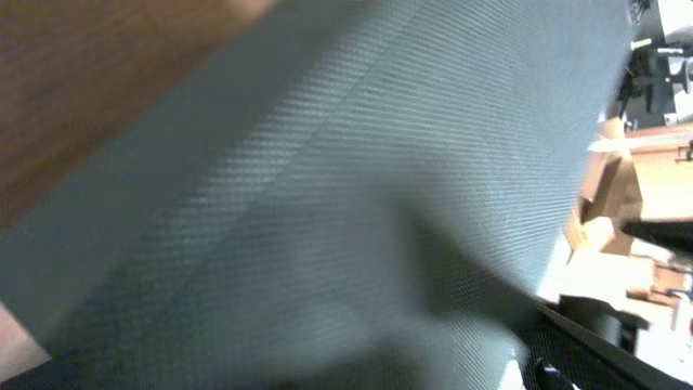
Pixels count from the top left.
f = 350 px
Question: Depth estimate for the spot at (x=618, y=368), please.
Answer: 6.0 centimeters.

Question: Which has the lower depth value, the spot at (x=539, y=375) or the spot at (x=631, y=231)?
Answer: The spot at (x=539, y=375).

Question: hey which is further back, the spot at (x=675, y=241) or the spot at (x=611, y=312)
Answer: The spot at (x=611, y=312).

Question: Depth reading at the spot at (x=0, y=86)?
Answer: 15.9 centimeters.

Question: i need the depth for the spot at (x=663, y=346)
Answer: 35.4 centimeters.

